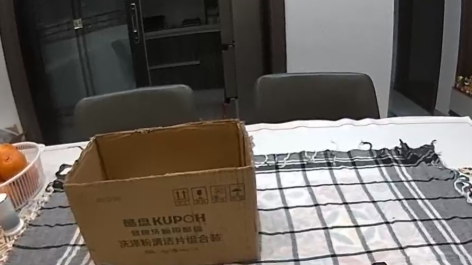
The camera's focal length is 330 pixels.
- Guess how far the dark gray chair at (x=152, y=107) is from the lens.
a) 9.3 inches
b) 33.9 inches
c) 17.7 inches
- b) 33.9 inches
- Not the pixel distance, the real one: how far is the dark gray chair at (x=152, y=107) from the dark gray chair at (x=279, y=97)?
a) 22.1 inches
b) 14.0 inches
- b) 14.0 inches
